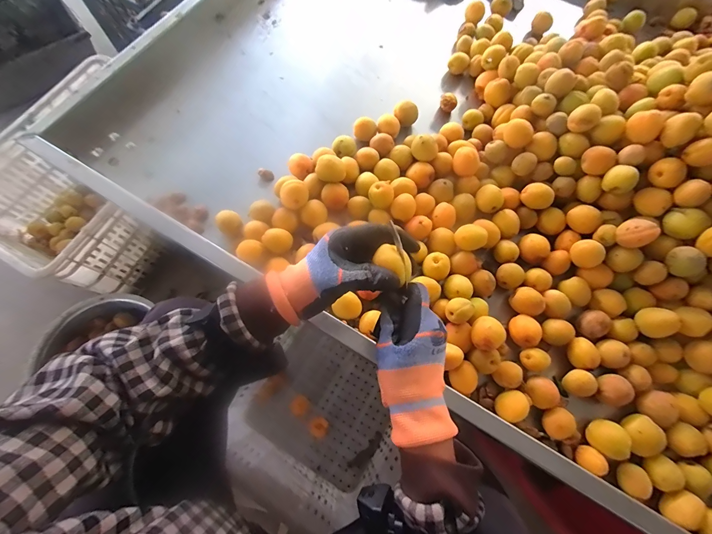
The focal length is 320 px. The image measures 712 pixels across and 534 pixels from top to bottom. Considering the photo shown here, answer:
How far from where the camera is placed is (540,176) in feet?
1.725

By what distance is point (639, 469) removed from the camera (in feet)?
1.328

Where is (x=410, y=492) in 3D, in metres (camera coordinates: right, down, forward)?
(0.048, 0.198, 0.278)

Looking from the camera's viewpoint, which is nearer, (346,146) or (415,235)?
(415,235)

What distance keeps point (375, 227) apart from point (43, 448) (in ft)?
1.027

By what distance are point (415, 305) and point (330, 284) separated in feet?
0.275

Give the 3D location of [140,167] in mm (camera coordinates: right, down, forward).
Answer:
(-404, -187, 594)

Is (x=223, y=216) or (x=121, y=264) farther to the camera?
(x=121, y=264)

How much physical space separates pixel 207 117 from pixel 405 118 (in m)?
0.383

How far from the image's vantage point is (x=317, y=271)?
0.308 meters

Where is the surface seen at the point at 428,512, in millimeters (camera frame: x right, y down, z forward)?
(61, 204, 264)

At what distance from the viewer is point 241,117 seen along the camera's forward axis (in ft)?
2.067

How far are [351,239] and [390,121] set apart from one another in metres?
0.347

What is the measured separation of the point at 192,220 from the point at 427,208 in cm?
39.4

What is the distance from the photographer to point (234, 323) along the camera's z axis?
30.7cm

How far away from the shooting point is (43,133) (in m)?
0.532

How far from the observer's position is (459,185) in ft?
1.776

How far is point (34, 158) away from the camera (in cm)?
83.4

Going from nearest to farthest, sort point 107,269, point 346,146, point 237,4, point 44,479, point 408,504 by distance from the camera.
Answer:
point 44,479
point 408,504
point 346,146
point 237,4
point 107,269

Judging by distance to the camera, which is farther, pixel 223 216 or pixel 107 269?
pixel 107 269

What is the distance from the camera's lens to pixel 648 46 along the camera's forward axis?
62.1 centimetres

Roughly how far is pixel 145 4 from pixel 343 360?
114.1 centimetres

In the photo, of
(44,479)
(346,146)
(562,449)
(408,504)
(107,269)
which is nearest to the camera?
(44,479)
